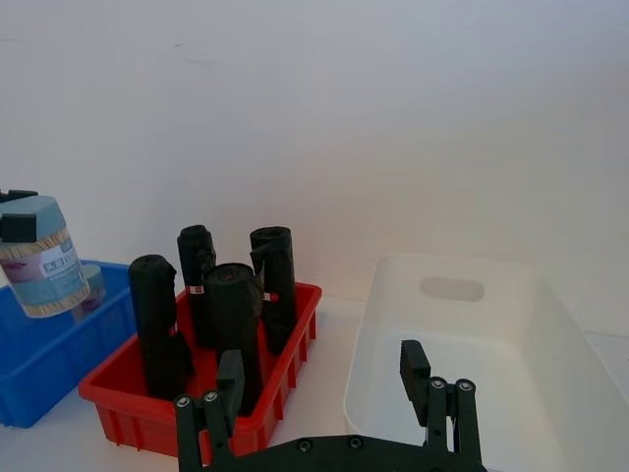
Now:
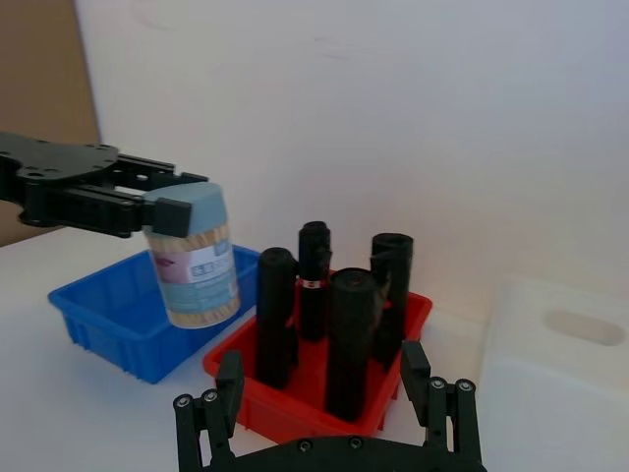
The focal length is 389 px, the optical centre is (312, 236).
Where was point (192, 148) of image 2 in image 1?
[59, 169]
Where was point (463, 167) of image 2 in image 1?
[332, 159]
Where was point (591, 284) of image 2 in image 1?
[453, 251]
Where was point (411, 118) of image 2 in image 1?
[278, 117]
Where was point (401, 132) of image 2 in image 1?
[271, 131]
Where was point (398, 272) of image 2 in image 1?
[279, 264]
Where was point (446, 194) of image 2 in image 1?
[322, 185]
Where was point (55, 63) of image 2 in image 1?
out of view
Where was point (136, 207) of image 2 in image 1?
out of view
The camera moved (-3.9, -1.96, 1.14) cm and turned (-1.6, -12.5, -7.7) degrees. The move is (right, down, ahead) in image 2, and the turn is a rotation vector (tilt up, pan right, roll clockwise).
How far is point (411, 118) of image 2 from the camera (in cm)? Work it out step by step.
Same point in image 1: (278, 117)
Lens distortion: small
Without the rotation = (278, 117) rotated by (1.6, 12.5, 7.7) degrees = (380, 106)
Parallax in x = 380 - 411 = -31 px
Pixels from centre = 380 - 312 = 68 px
Depth = (focal length × move right - pixels from centre × move ahead) / parallax = (389 × (-3.9) - 68 × 1.14) / (-31) = (-1517.1 - 77.52) / (-31) = -1594.62 / (-31) = 51.4 cm
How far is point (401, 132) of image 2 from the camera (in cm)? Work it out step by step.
Same point in image 1: (271, 131)
Lens distortion: small
Without the rotation = (271, 131) rotated by (1.6, 12.5, 7.7) degrees = (371, 120)
Parallax in x = 371 - 401 = -30 px
Pixels from centre = 371 - 312 = 59 px
Depth = (focal length × move right - pixels from centre × move ahead) / parallax = (389 × (-3.9) - 59 × 1.14) / (-30) = (-1517.1 - 67.26) / (-30) = -1584.36 / (-30) = 52.8 cm
